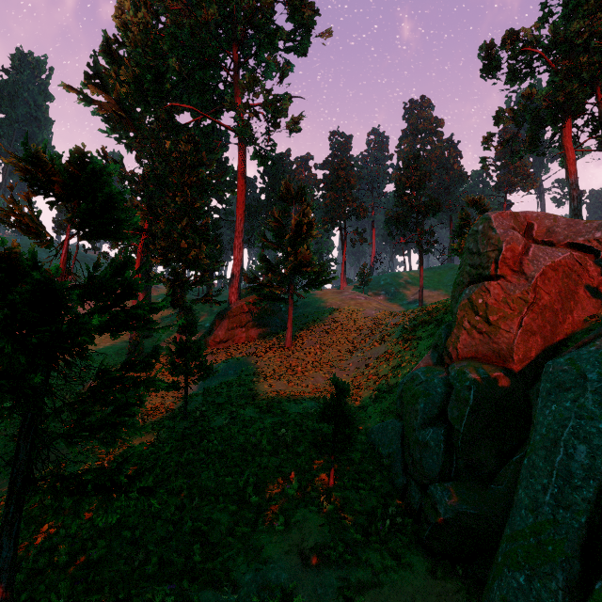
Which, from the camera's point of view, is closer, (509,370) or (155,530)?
(155,530)

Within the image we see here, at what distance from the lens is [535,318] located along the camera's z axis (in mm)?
10625

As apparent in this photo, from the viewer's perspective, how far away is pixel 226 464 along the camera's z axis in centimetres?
1163

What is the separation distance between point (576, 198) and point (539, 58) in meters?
17.7

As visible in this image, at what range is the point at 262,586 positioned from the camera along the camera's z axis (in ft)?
24.4

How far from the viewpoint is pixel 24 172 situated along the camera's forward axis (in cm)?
671

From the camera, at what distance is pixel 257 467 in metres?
11.4

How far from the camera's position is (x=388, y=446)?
40.6 feet

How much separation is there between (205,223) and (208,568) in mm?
29196

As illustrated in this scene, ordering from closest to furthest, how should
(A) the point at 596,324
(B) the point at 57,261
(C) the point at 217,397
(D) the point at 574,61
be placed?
(A) the point at 596,324
(C) the point at 217,397
(D) the point at 574,61
(B) the point at 57,261

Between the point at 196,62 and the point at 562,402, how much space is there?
48.0m

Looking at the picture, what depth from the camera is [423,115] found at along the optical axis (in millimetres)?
71062

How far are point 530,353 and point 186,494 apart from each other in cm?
1292

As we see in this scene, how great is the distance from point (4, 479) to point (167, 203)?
2679 centimetres

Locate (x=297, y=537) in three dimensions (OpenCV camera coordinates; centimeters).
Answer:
(-9, 673, 856)

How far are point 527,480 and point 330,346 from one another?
22.3 metres

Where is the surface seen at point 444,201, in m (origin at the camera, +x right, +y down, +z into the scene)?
(34.52, -23.88, 72.44)

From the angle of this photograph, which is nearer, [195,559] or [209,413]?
[195,559]

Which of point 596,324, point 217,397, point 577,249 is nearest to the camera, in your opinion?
point 596,324

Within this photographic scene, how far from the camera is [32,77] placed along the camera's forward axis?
76625 mm

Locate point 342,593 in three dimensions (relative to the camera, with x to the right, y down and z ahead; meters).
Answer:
(1.04, 7.25, 7.47)

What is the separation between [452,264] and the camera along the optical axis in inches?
2653
